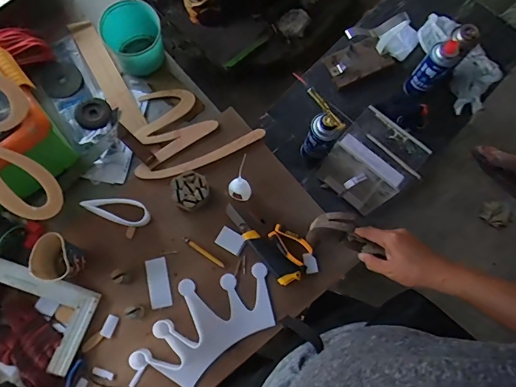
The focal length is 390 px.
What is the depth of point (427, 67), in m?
0.945
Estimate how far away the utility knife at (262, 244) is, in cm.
76.2
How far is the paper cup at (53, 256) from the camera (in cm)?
71.8
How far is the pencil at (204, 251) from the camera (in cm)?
76.7
